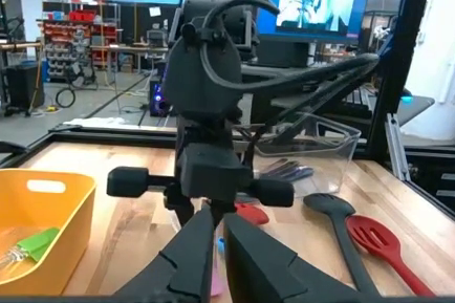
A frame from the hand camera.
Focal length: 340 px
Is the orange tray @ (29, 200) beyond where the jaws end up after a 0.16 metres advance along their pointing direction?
yes
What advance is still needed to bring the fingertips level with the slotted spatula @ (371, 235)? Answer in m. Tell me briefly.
About 0.289 metres, forward only.
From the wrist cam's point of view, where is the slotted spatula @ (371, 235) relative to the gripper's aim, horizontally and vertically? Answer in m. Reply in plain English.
Needs 0.230 metres right and 0.181 metres down to point at the slotted spatula @ (371, 235).
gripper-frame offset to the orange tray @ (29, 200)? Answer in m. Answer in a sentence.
In the gripper's own frame, the offset from the fingertips to the orange tray @ (29, 200) is 0.210 metres left, 0.131 metres down and 0.289 metres forward.
